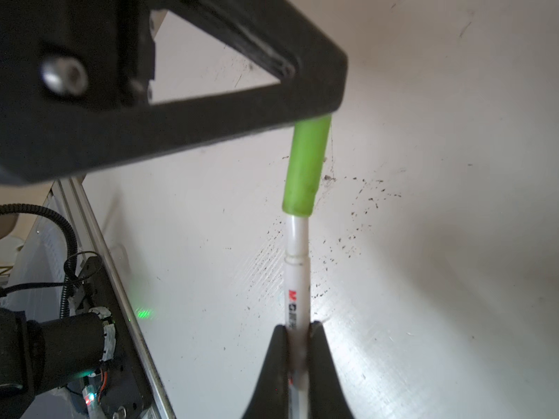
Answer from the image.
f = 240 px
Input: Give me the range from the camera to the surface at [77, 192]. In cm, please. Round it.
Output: Around 39 cm
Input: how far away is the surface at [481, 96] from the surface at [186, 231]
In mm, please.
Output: Around 262 mm
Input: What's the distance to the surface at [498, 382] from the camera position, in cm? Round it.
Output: Around 12 cm
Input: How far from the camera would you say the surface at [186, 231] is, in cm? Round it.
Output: Around 25 cm
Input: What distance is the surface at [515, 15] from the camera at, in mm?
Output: Around 132 mm
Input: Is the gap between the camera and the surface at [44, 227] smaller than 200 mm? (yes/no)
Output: No
